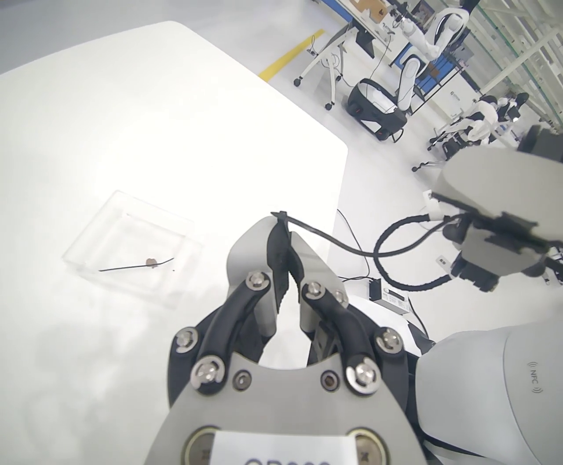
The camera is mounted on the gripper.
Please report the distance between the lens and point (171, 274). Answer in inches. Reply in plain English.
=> Along the camera's viewing axis, point (171, 274) is 10.3 in out.
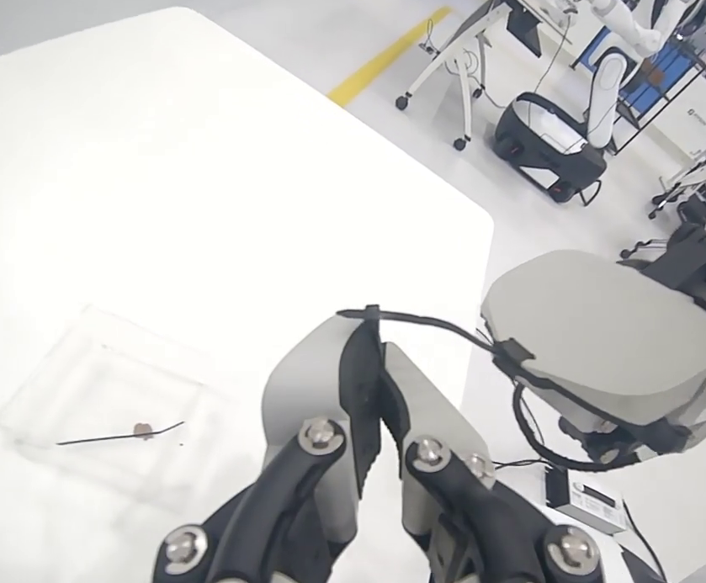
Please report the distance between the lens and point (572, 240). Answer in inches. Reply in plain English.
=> Along the camera's viewing axis, point (572, 240) is 94.9 in out.
